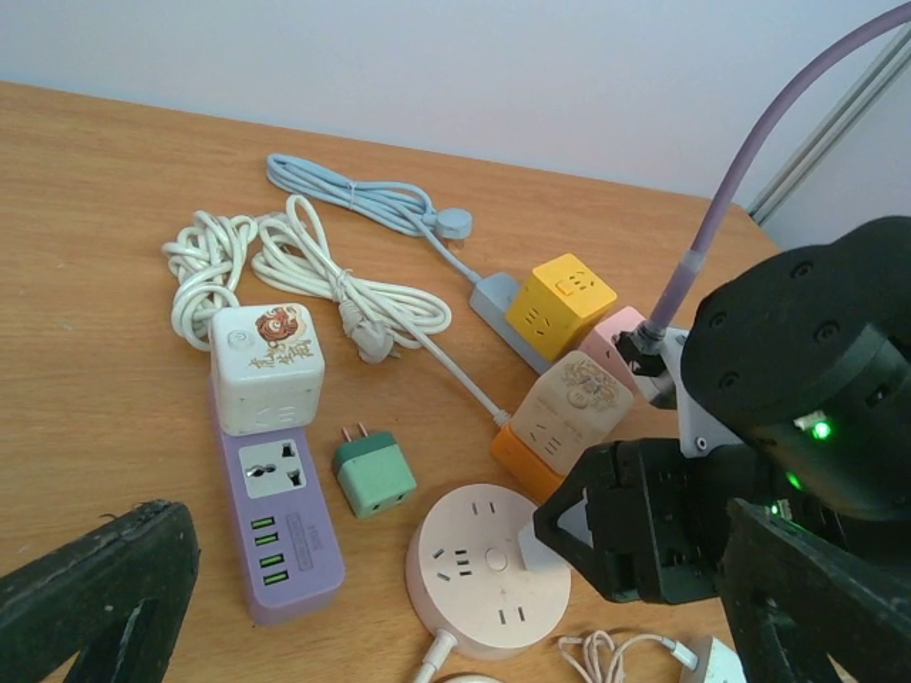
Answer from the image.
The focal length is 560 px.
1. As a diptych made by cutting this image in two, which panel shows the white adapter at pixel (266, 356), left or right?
left
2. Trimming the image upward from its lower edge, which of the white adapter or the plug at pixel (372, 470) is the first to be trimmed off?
the plug
